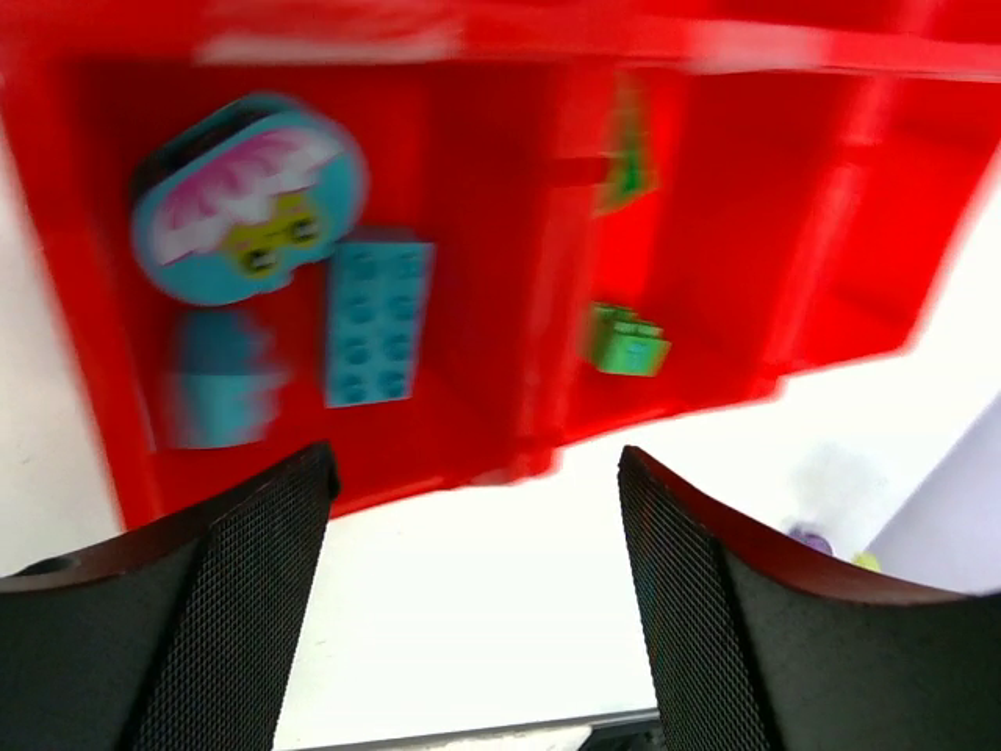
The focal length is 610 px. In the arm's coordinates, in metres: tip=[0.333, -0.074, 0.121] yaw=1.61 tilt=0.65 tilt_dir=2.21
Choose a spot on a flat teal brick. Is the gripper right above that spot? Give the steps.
Flat teal brick: pixel (376, 321)
Where the gripper would land: (349, 317)
Error right in the picture ≈ 0.010 m
Error up in the picture ≈ -0.003 m
Picture right, in the arm's axes = (cos(yaw), sin(yaw)) = (cos(1.61), sin(1.61)) = (-0.039, 0.999)
Picture up, in the arm's axes = (-sin(yaw), cos(yaw)) = (-0.999, -0.039)
Move = error right * picture right + error up * picture up = 0.010 * (-0.039, 0.999) + (-0.003) * (-0.999, -0.039) = (0.003, 0.010) m
Target = tip + move = (0.333, -0.074) + (0.003, 0.010) = (0.336, -0.064) m
Length of the move = sqrt(0.003^2 + 0.010^2) = 0.010 m
Lined up (within 0.02 m)? 0.010 < 0.02, so yes
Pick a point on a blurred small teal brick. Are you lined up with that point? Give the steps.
Blurred small teal brick: pixel (219, 391)
Where the gripper would land: (349, 317)
Error right in the picture ≈ -0.047 m
Error up in the picture ≈ -0.008 m
Picture right, in the arm's axes = (cos(yaw), sin(yaw)) = (cos(1.61), sin(1.61)) = (-0.039, 0.999)
Picture up, in the arm's axes = (-sin(yaw), cos(yaw)) = (-0.999, -0.039)
Move = error right * picture right + error up * picture up = -0.047 * (-0.039, 0.999) + (-0.008) * (-0.999, -0.039) = (0.010, -0.047) m
Target = tip + move = (0.333, -0.074) + (0.010, -0.047) = (0.343, -0.121) m
Length of the move = sqrt(0.010^2 + (-0.047)^2) = 0.048 m
Lined up (within 0.02 m)? 0.048 >= 0.02, so no
